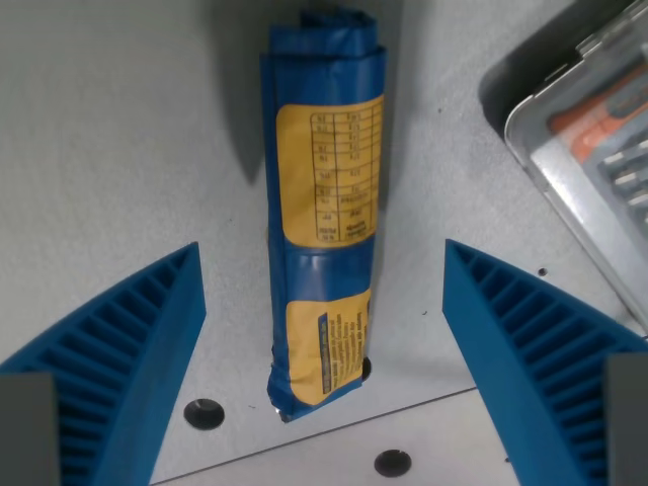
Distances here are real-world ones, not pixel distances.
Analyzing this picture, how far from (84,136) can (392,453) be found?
0.647ft

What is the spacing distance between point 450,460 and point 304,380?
0.106 metres

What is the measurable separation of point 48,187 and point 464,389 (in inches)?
7.60

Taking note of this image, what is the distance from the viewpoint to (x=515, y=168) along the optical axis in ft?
0.752

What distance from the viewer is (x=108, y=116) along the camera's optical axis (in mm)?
216

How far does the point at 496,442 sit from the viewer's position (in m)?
0.295

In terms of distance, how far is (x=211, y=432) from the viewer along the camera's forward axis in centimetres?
28.6

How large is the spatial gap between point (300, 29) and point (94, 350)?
0.378 feet

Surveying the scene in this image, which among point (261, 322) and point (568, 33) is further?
point (261, 322)

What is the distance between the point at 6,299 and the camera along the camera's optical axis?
0.817 ft

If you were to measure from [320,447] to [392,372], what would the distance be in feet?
0.179

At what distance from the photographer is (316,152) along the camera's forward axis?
0.192 meters

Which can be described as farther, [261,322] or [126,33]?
[261,322]

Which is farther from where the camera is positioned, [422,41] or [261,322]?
[261,322]

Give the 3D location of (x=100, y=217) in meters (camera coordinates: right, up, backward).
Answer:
(-0.086, 0.012, -0.234)

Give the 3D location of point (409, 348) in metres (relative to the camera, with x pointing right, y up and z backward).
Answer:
(0.036, -0.043, -0.267)

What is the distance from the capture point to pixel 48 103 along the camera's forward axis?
0.213 m

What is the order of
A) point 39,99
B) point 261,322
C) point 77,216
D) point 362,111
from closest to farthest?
point 362,111 → point 39,99 → point 77,216 → point 261,322

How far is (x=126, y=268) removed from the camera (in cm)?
24.4

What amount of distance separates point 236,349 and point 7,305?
9.4cm

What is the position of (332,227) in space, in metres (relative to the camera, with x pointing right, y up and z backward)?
(0.002, 0.007, -0.203)

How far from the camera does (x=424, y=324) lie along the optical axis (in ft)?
0.858

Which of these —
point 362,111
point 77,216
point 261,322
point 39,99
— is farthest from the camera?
point 261,322
